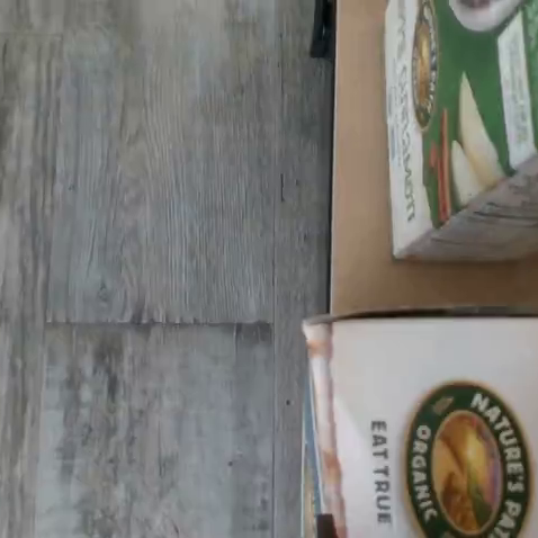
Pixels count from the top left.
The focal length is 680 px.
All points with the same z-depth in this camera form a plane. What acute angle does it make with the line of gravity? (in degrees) 81
